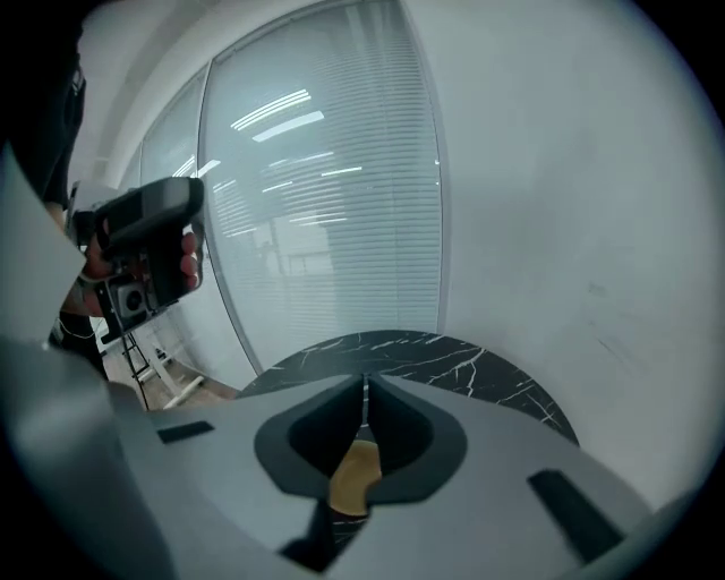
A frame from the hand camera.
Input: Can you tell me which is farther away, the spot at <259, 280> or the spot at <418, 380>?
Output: spot at <259, 280>
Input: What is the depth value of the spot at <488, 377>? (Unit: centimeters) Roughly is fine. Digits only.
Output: 35
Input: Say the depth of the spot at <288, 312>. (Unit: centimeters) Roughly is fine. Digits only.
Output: 79
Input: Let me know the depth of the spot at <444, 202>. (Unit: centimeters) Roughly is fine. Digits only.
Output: 46
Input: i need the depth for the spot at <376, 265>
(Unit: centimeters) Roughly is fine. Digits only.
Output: 61
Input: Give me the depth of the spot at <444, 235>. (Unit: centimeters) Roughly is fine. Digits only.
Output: 50
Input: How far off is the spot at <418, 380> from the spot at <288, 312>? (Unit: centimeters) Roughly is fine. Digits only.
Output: 66
